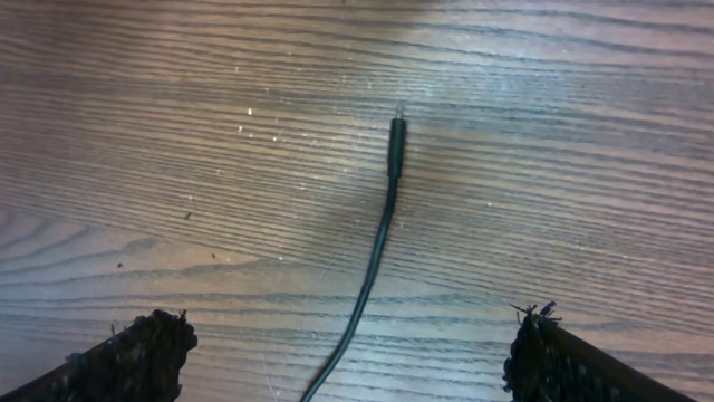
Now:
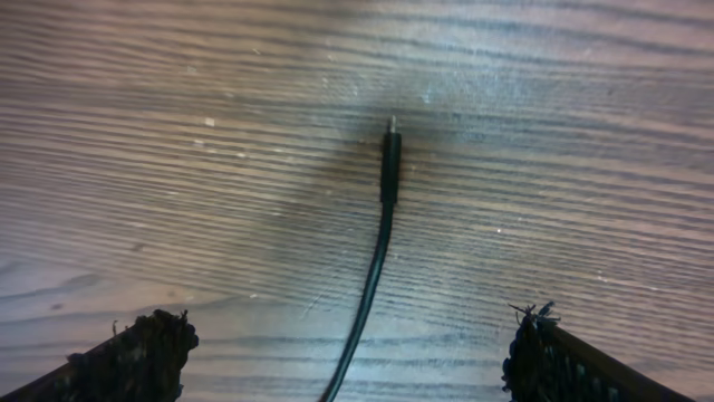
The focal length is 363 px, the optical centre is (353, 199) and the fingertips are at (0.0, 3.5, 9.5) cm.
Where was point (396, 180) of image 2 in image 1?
[401, 159]
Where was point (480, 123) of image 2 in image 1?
[472, 112]
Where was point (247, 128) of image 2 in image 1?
[279, 117]
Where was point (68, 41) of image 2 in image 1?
[141, 47]
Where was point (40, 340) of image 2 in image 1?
[106, 293]
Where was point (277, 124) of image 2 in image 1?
[304, 113]
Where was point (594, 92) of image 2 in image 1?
[570, 85]
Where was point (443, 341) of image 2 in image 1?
[441, 300]
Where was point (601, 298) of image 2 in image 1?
[579, 265]
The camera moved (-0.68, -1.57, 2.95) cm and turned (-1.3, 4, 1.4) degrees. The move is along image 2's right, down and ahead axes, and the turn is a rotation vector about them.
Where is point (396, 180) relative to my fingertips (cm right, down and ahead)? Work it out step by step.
Same point in image 1: (401, 159)
Lens distortion: small
Without the rotation = (401, 159) rotated by (1.3, -4, -1.4) degrees = (374, 150)
Shift in y = 150 - 180 = -30 px
Pixels from centre = 150 - 199 = -49 px
Depth = (focal length * move down - pixels from centre * move ahead) / shift = (363 * (-1.57) - (-49) * 2.95) / (-30) = (-569.91 - (-144.55)) / (-30) = -425.36 / (-30) = 14.2 cm
Right of the camera = (x - centre x) * depth / focal length = (396 - 353) * 14.2 / 363 = 1.7 cm
Down from the camera = (y - centre y) * depth / focal length = (180 - 199) * 14.2 / 363 = -0.7 cm
Offset = (right, down, depth) - fingertips = (1.7, -0.7, 14.2) - (0.0, 3.5, 9.5) = (1.7, -4.2, 4.7) cm
Between the fingers? no
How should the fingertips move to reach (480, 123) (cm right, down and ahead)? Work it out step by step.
Same point in image 1: (472, 112)
Lens distortion: small
Without the rotation = (472, 112) rotated by (1.3, -4, -1.4) degrees = (443, 103)
Shift in x = 443 - 480 = -37 px
Pixels from centre = 443 - 353 = 90 px
Depth = (focal length * move right - pixels from centre * move ahead) / shift = (363 * (-0.68) - 90 * 2.95) / (-37) = (-246.84 - 265.5) / (-37) = -512.34 / (-37) = 13.8 cm
Right of the camera = (x - centre x) * depth / focal length = (480 - 353) * 13.8 / 363 = 4.8 cm
Down from the camera = (y - centre y) * depth / focal length = (123 - 199) * 13.8 / 363 = -2.9 cm
Offset = (right, down, depth) - fingertips = (4.8, -2.9, 13.8) - (0.0, 3.5, 9.5) = (4.8, -6.4, 4.3) cm
Between the fingers? no
